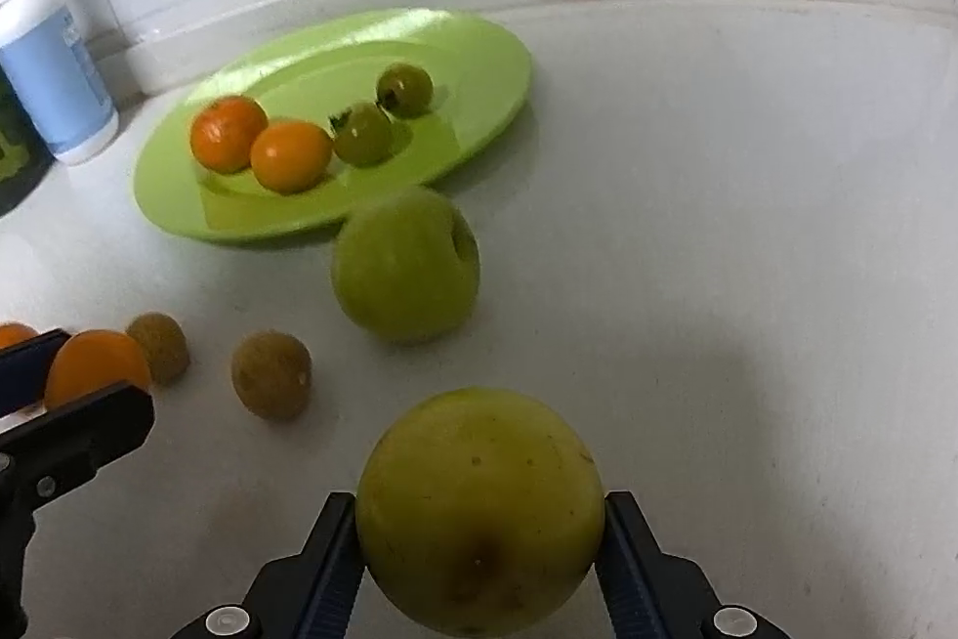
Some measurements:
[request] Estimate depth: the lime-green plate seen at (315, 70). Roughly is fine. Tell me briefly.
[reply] It's roughly 342 millimetres from the lens.
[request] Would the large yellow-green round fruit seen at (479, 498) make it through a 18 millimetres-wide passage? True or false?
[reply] false
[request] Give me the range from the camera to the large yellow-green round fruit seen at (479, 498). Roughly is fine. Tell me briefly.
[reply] The large yellow-green round fruit seen at (479, 498) sits about 94 millimetres away.
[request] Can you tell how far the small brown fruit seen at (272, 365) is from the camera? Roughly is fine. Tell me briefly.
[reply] It's 180 millimetres away.
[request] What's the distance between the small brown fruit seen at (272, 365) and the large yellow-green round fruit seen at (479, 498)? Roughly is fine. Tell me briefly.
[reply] They're about 109 millimetres apart.
